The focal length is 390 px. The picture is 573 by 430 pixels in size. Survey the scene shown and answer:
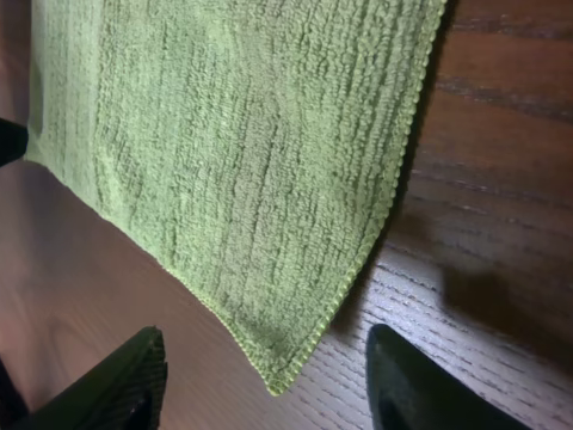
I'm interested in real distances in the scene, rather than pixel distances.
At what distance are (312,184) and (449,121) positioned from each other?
0.146ft

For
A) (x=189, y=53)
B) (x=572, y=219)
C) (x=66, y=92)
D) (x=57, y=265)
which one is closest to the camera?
(x=572, y=219)

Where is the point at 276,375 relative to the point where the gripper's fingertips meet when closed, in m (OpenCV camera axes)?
(0.003, 0.016, 0.028)

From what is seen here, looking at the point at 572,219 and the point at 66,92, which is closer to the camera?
the point at 572,219

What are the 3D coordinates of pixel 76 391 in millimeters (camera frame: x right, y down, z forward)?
(-35, 29, 61)

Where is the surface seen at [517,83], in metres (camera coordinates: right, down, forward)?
(0.051, -0.029, 0.089)

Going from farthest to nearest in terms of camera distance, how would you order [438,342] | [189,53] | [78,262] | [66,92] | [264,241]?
[78,262] > [66,92] > [189,53] > [264,241] > [438,342]

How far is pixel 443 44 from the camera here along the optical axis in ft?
0.321

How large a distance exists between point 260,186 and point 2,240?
43.2 cm

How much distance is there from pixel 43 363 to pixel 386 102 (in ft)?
1.369

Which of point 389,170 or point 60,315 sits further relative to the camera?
point 60,315

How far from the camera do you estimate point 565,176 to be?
0.086 m

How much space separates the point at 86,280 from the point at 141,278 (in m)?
0.083

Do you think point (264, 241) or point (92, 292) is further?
point (92, 292)

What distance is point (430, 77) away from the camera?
3.97 inches

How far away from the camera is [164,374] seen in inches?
3.77

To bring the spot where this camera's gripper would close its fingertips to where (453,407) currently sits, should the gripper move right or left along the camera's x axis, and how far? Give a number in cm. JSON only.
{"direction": "right", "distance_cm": 3.2}

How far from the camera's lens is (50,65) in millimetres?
260

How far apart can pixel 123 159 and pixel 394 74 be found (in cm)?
15.4

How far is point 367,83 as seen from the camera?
10.8 centimetres

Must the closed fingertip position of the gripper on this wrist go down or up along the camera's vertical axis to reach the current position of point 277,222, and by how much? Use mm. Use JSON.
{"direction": "up", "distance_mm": 32}

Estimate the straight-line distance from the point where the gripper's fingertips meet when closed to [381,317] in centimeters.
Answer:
4.3

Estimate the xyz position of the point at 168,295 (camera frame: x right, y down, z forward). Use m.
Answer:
(-0.061, 0.042, 0.197)

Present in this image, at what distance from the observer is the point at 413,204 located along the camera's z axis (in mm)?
108

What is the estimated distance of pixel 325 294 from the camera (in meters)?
0.124

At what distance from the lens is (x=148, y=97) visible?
186mm

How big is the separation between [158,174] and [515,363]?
0.157 metres
